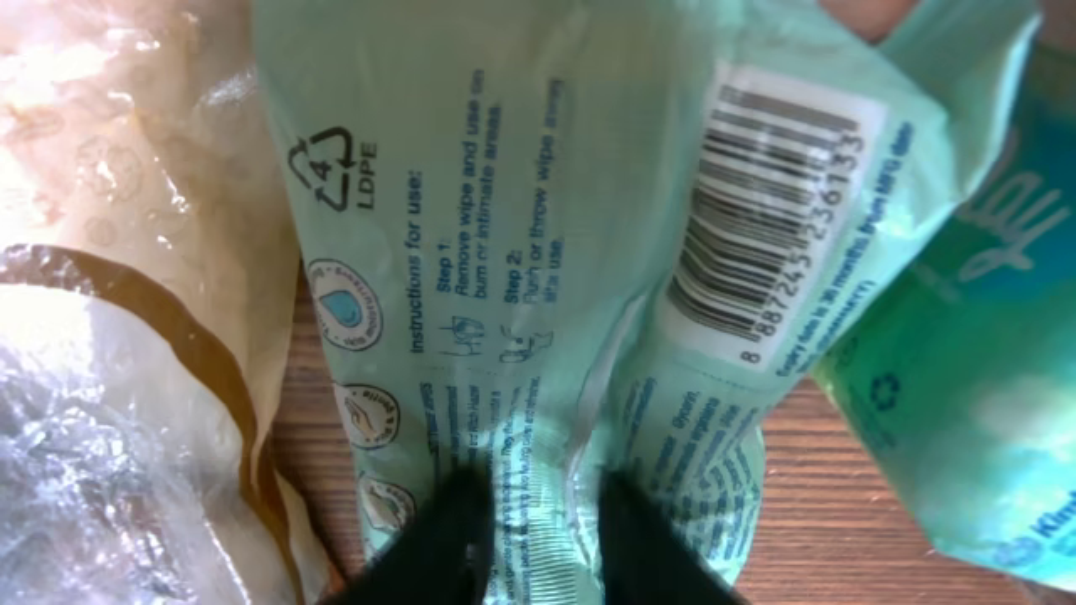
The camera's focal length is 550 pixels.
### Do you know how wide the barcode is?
1.7 cm

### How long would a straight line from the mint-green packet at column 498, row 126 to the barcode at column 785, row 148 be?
3.2 cm

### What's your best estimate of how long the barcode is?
3.4 cm

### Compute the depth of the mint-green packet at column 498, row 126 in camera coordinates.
6.2 cm

